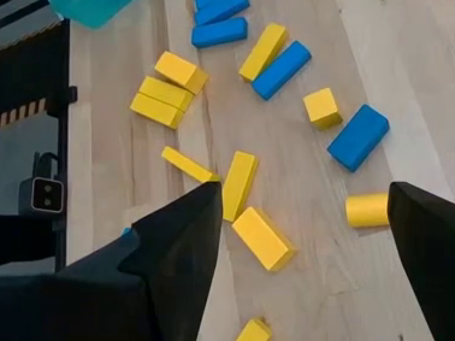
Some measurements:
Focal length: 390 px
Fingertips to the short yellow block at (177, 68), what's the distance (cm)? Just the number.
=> 41.4
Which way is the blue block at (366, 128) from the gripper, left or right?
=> right
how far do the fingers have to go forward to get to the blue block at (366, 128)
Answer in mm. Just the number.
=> 261
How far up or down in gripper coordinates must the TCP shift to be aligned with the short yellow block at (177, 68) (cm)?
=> 4.6 down
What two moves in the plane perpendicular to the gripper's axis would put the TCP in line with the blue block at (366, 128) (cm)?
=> 8.0 right, 7.8 down
